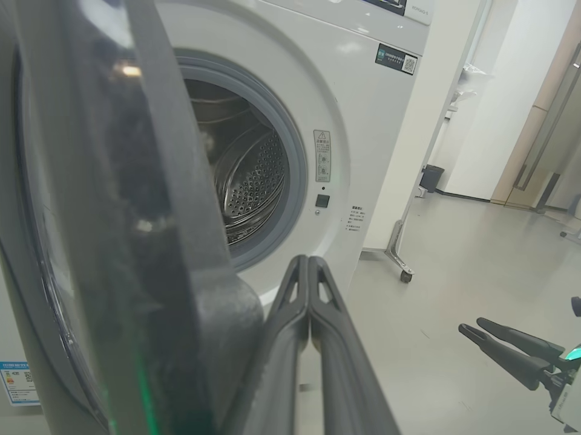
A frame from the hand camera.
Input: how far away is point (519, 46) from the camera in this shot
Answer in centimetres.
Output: Estimated at 257.3 cm.
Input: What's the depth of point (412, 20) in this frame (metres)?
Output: I'd say 0.355 m.
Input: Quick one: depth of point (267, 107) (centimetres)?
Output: The depth is 35.6 cm.
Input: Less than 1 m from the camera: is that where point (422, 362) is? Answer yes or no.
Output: yes
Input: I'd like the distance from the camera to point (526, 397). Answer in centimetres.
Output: 77.1 cm or so.
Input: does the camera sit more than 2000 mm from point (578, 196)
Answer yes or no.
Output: yes
